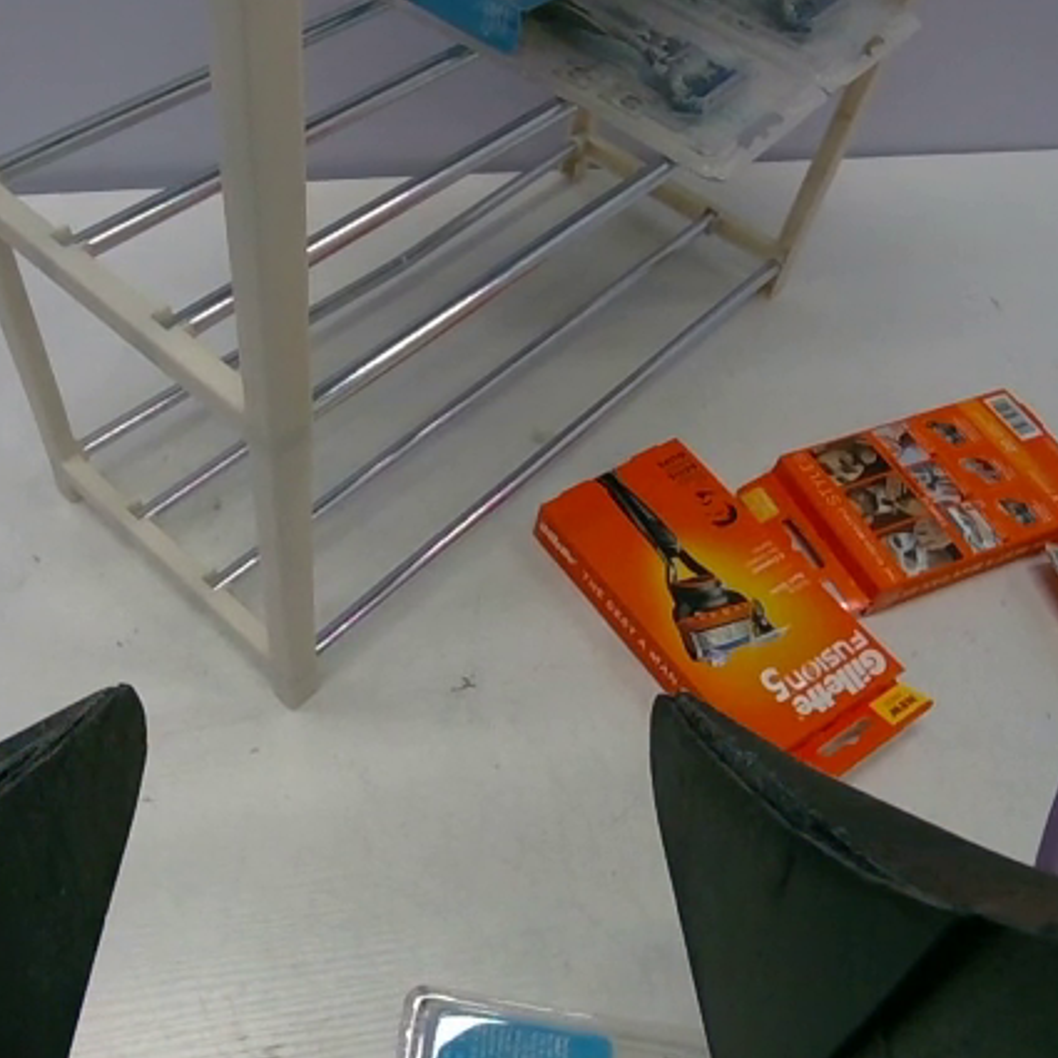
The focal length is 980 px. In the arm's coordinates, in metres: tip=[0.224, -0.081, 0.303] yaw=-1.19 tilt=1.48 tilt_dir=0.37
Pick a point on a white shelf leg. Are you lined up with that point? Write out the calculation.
White shelf leg: at (257, 65)
Going straight down, the gripper lands at: (359, 1041)
Gap right in the image ≈ -0.036 m
Gap up in the image ≈ 0.139 m
Image right, in the arm's axes = (cos(yaw), sin(yaw)) = (cos(-1.19), sin(-1.19)) = (0.372, -0.928)
Image up, in the arm's axes = (-sin(yaw), cos(yaw)) = (0.928, 0.372)
Move = gap right × image right + gap up × image up = -0.036 × (0.372, -0.928) + 0.139 × (0.928, 0.372) = (0.116, 0.085) m
New position = tip + move = (0.224, -0.081) + (0.116, 0.085) = (0.340, 0.004) m
Length of the move = √(0.116² + 0.085²) = 0.144 m
Lined up (within 0.02 m)? 0.144 ≥ 0.02, so no
